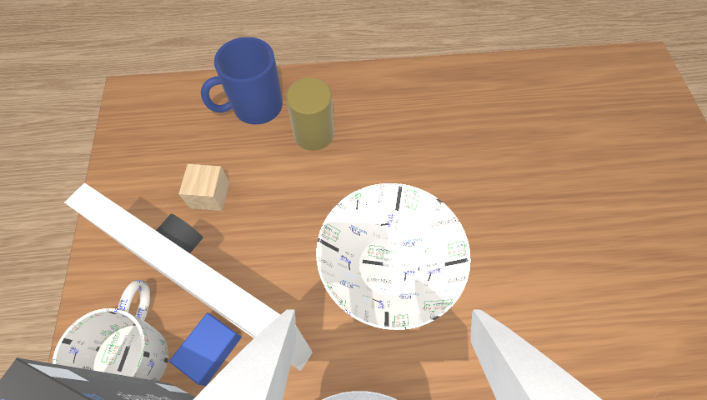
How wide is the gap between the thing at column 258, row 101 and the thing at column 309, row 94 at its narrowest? 0.030 metres
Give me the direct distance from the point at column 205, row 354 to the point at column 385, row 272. 0.202 metres
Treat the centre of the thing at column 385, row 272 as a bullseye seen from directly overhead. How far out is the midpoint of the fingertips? 0.119 metres
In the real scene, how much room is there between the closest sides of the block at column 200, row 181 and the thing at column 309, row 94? 0.098 metres
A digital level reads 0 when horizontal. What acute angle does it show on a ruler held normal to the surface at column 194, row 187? 90 degrees
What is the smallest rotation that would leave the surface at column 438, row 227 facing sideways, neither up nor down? 40 degrees
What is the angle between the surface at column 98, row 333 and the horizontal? 86 degrees
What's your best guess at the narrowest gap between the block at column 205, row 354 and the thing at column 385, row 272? 0.101 metres
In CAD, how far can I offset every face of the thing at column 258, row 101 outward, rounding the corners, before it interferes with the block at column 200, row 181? 0.083 metres
